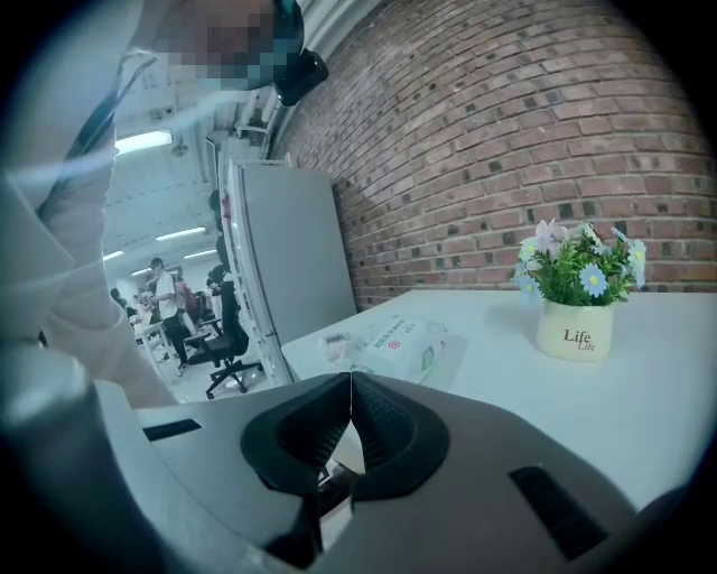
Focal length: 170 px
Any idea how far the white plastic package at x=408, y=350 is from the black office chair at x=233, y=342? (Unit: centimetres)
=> Looks like 169.3 cm.
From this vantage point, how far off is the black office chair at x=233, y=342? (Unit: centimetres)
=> That's 132.0 cm.
